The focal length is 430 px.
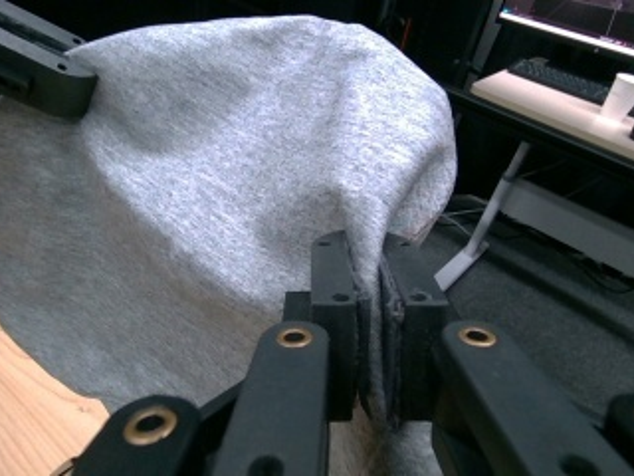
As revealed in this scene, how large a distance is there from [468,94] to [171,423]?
1039 mm

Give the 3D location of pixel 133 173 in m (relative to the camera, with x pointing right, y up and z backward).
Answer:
(-0.071, 0.025, -0.168)

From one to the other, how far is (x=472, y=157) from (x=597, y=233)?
2.131 ft

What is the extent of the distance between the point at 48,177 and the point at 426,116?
0.163 metres

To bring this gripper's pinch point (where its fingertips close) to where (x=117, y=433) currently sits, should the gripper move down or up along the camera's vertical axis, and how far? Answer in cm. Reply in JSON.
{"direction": "down", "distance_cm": 1.8}

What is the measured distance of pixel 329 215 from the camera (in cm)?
11.5

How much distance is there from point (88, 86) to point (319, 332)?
0.481ft

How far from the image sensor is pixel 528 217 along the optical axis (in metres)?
1.502

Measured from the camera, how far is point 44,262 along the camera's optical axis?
7.93 inches

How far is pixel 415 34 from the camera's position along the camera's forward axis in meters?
1.758

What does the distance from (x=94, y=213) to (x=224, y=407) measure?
0.495 feet

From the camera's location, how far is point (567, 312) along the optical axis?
1563 mm

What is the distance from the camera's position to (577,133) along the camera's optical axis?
2.931 ft

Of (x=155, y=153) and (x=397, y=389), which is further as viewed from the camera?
(x=155, y=153)

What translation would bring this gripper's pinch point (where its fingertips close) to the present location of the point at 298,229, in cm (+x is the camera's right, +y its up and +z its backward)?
(-1.6, 0.9, -1.7)

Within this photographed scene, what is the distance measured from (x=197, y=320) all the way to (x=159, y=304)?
0.022 metres

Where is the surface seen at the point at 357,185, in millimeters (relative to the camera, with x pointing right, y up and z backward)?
(10, 13, -105)

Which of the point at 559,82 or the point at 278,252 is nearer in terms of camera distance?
the point at 278,252

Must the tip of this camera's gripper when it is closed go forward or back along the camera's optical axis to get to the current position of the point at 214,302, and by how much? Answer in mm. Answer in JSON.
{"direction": "forward", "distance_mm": 39}

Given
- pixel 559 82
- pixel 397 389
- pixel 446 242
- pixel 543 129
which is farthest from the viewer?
pixel 446 242

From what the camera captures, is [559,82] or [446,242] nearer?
[559,82]

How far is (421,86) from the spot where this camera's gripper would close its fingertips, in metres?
0.063

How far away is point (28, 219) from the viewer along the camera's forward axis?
0.650 ft

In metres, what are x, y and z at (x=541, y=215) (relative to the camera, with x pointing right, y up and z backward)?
(0.776, 0.078, -1.469)

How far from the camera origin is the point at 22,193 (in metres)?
0.195

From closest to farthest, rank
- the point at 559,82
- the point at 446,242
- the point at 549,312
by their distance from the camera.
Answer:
the point at 559,82, the point at 549,312, the point at 446,242

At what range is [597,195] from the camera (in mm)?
1623
